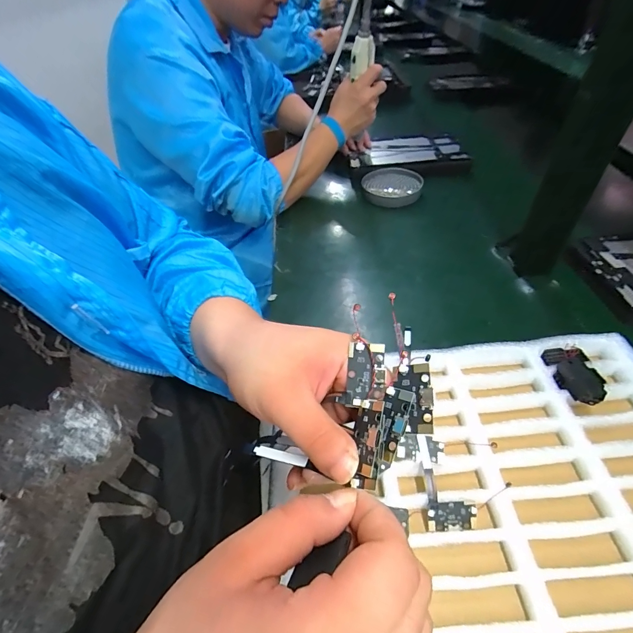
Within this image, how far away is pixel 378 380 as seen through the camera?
0.19m

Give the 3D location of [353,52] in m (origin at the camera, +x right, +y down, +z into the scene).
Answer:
(0.067, -0.475, 0.626)

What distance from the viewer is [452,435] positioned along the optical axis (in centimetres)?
29.5

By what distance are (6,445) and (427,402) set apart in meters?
0.21

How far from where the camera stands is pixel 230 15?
1.962 ft

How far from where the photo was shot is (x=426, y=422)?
172mm

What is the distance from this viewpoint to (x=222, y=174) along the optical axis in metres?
0.59

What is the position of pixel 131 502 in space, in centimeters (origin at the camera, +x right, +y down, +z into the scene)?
(-11.5, 11.6, 21.7)

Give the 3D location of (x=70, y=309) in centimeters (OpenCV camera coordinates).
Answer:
(-13.3, -0.4, 18.8)

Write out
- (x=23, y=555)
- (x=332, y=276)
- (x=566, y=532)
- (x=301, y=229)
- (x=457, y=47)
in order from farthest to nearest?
(x=457, y=47), (x=301, y=229), (x=332, y=276), (x=566, y=532), (x=23, y=555)

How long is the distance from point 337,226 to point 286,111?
18.95 inches

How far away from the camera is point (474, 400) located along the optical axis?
31.3cm

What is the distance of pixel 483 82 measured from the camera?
1159mm

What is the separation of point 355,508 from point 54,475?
160 mm

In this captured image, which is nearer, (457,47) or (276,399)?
(276,399)

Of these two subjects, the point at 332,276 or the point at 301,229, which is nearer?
the point at 332,276

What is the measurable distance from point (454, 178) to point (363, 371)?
2.298 ft

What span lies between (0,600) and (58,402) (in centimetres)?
8.4

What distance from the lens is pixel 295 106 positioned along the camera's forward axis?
2.985 ft

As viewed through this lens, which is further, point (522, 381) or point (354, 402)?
point (522, 381)

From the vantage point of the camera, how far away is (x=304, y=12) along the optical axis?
5.830ft

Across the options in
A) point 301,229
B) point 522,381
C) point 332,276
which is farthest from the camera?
point 301,229

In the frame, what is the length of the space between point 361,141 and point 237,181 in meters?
0.35
